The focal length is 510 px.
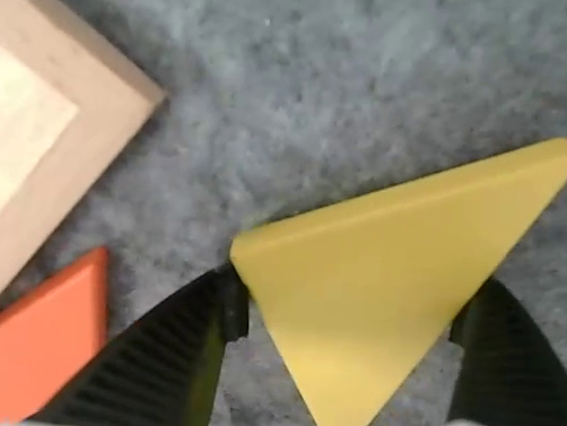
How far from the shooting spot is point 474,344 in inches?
3.85

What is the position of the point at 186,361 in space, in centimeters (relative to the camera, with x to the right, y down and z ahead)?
(-1.7, 2.6, 9.3)

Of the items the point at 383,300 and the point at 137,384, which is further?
the point at 383,300

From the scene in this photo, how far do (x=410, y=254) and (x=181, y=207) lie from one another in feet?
0.16

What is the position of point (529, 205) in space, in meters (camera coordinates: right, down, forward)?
(0.047, -0.002, 0.100)

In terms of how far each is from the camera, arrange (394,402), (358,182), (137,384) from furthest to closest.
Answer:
(394,402)
(358,182)
(137,384)

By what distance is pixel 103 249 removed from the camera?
117 millimetres

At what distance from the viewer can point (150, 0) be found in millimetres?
89

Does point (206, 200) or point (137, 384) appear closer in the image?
point (137, 384)

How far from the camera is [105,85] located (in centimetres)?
8.8

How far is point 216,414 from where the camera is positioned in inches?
5.68

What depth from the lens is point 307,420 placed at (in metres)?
0.14

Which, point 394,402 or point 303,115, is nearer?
point 303,115

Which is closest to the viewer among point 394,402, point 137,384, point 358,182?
point 137,384

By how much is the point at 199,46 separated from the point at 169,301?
5.1 centimetres

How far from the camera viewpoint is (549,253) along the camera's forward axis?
11.6 centimetres

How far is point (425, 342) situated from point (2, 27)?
4.15 inches

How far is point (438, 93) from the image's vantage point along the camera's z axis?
97 millimetres

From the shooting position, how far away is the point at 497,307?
0.352ft

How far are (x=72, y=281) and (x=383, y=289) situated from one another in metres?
0.07

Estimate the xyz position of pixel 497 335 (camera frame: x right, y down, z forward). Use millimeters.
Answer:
(41, 23, 100)

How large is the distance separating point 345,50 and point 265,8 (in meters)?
0.02

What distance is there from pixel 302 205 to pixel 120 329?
0.06 meters
